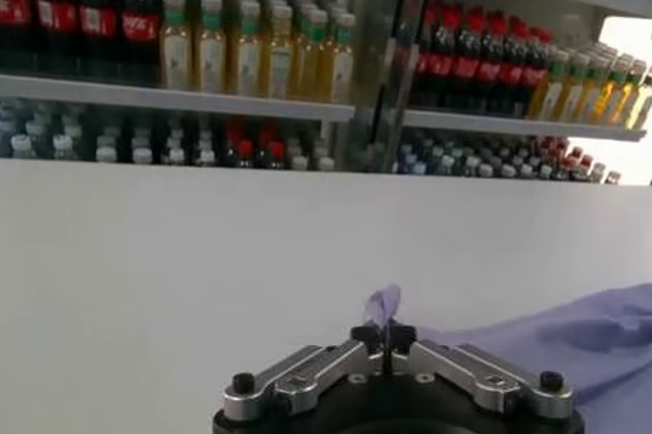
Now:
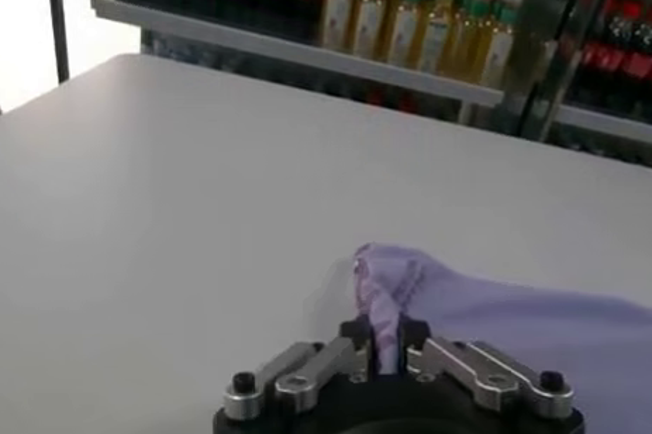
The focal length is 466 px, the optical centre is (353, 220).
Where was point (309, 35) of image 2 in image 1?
[151, 78]
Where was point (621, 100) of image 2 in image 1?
[458, 99]
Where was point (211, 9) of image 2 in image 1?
[36, 63]
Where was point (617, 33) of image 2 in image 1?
[443, 41]
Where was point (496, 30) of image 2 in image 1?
[337, 50]
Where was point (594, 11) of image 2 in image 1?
[419, 24]
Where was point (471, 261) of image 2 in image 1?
[317, 324]
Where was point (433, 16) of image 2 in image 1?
[274, 45]
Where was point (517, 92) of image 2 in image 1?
[366, 104]
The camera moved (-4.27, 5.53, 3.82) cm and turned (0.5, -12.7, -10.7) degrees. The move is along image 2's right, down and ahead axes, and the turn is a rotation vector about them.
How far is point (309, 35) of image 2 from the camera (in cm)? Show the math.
Same point in image 1: (151, 78)
Lens distortion: small
With the camera's turn undone = (151, 78) rotated by (-0.5, 12.7, 10.7) degrees = (291, 67)
Disparity in y = 67 - 35 = 32 px
Pixels from centre = 67 - 220 = -153 px
Depth = (focal length · move down - pixels from centre · move ahead) / disparity = (466 · 5.53 - (-153) · 3.82) / 32 = (2576.98 - (-584.46)) / 32 = 3161.44 / 32 = 98.8 cm
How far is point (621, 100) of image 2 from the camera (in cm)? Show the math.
Same point in image 1: (458, 99)
Lens distortion: small
With the camera's turn undone = (458, 99) rotated by (-0.5, 12.7, 10.7) degrees = (596, 127)
Disparity in y = 127 - 100 = 27 px
Pixels from centre = 127 - 220 = -93 px
Depth = (focal length · move down - pixels from centre · move ahead) / disparity = (466 · 5.53 - (-93) · 3.82) / 27 = (2576.98 - (-355.26)) / 27 = 2932.24 / 27 = 108.6 cm
